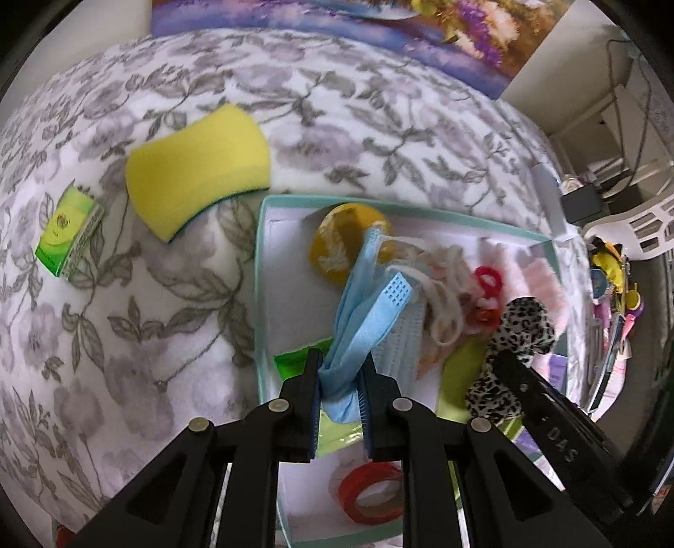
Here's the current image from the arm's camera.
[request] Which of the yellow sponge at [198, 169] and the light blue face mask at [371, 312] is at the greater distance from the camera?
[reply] The yellow sponge
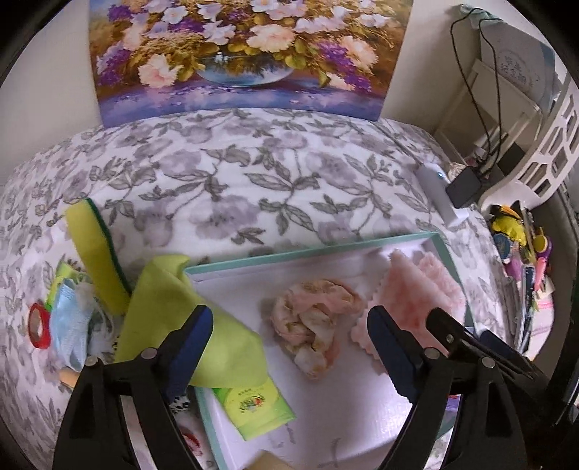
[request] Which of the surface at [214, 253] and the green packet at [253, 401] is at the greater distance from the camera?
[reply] The surface at [214, 253]
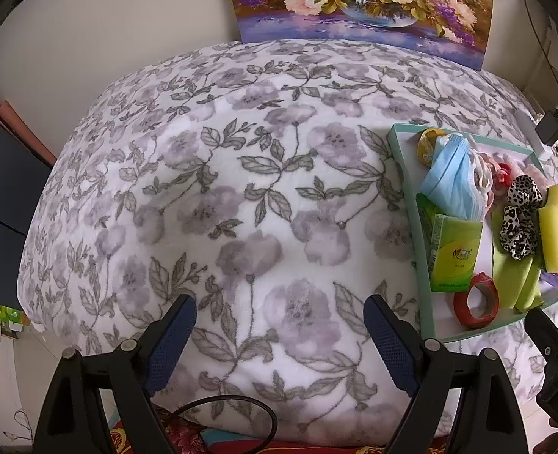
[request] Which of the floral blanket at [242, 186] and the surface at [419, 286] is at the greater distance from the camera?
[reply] The floral blanket at [242, 186]
